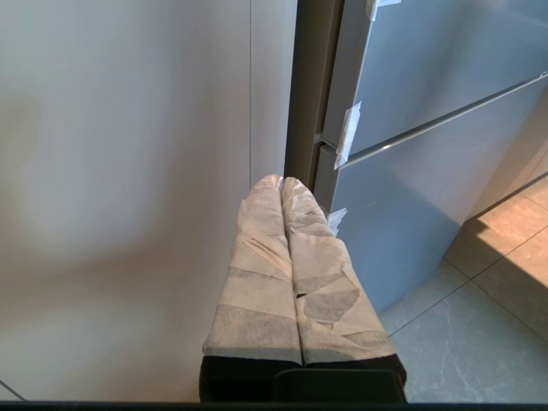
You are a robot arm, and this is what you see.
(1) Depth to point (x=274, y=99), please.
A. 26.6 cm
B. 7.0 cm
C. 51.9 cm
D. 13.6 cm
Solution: C
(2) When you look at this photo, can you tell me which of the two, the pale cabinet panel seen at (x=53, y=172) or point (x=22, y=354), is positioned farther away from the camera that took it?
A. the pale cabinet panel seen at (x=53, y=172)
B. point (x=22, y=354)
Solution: B
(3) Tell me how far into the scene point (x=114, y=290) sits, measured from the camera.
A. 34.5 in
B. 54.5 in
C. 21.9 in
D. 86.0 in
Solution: C
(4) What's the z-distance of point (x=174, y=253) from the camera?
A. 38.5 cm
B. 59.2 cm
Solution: B
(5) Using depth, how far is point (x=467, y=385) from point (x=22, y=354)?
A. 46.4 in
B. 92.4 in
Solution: A
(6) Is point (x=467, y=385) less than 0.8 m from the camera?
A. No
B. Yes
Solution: A
